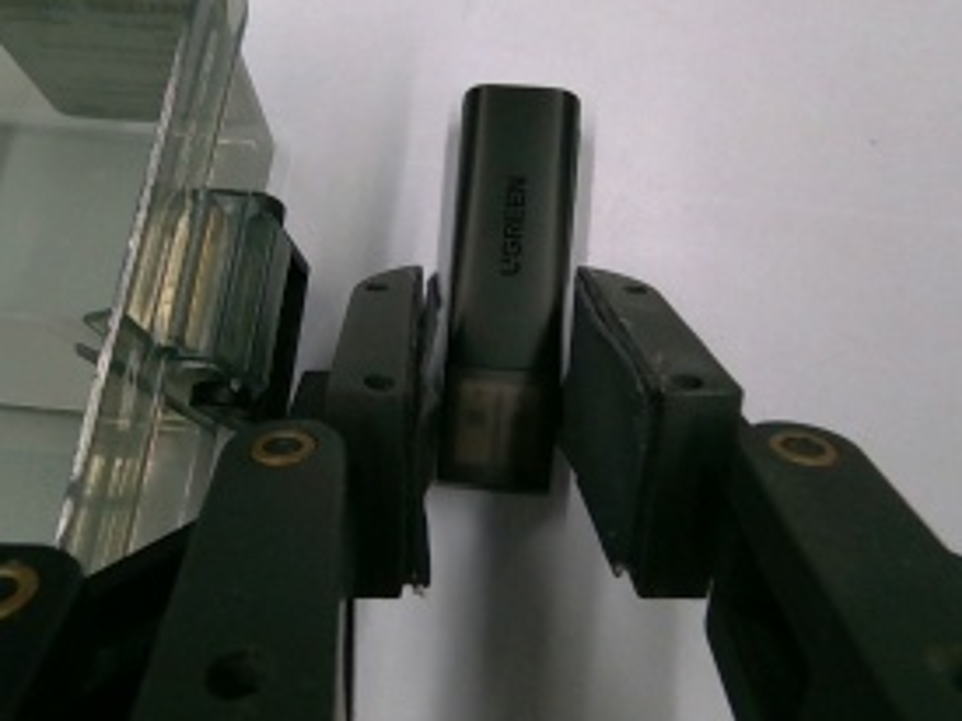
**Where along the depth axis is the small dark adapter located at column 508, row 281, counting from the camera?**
10.1 cm

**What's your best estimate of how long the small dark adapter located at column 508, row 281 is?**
5.5 cm

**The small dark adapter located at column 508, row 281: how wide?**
1.7 cm

